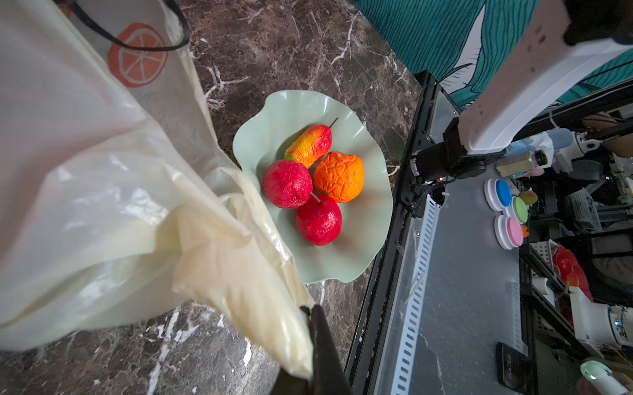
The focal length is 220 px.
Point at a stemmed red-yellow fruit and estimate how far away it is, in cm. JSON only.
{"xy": [310, 145], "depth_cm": 28.9}
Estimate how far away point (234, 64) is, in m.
0.31
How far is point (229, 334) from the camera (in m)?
0.23
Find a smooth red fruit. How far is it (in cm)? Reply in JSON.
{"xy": [318, 221], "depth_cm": 26.0}
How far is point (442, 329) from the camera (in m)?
0.41
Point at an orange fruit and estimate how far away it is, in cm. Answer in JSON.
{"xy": [338, 177], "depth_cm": 28.2}
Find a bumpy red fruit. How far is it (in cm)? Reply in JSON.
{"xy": [286, 183], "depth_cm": 24.5}
